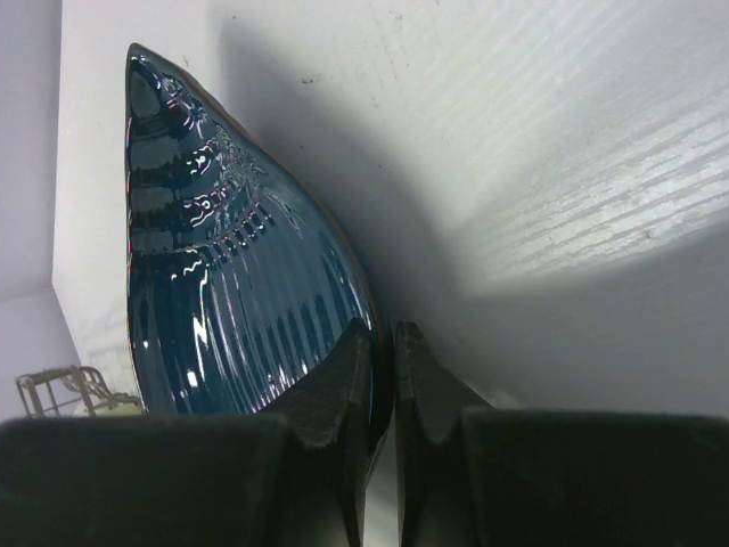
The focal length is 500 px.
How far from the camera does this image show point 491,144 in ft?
0.372

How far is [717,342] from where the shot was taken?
85mm

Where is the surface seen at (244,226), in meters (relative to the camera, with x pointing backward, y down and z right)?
(-0.181, -0.017, -0.043)

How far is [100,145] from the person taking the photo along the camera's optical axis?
39.7 cm

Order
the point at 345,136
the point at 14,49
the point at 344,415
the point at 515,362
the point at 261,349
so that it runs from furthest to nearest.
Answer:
the point at 14,49 → the point at 261,349 → the point at 345,136 → the point at 515,362 → the point at 344,415

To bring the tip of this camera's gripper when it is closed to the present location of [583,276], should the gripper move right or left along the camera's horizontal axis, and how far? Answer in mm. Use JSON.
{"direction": "right", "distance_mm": 41}

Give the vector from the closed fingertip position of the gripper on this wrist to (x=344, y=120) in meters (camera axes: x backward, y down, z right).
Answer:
(-0.005, -0.066, -0.012)

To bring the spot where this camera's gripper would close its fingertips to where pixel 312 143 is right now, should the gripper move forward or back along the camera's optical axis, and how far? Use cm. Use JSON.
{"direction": "forward", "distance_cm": 2.1}

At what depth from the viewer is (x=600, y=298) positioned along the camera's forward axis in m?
0.101

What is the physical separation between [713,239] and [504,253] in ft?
0.148

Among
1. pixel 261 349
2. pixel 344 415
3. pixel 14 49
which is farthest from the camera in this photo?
pixel 14 49

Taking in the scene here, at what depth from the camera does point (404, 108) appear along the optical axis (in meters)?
0.133

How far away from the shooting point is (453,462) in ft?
0.141

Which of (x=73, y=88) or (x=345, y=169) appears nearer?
(x=345, y=169)

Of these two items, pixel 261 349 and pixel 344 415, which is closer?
pixel 344 415

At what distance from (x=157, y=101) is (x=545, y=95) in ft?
0.491

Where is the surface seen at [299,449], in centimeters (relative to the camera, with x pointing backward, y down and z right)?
(-4.2, 1.5, -0.5)

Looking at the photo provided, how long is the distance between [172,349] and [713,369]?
0.191m

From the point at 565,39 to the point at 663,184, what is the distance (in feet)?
0.112

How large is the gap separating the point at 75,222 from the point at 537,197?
0.597m

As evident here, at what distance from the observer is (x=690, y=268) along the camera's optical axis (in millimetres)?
86

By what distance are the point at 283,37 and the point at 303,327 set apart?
9.9 centimetres

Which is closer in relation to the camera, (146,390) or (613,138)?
(613,138)

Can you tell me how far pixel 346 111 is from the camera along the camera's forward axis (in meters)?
0.152

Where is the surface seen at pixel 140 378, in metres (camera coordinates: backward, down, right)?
(-0.223, 0.047, -0.098)

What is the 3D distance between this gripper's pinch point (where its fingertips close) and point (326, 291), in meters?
0.025

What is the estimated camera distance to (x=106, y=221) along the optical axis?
1.475 ft
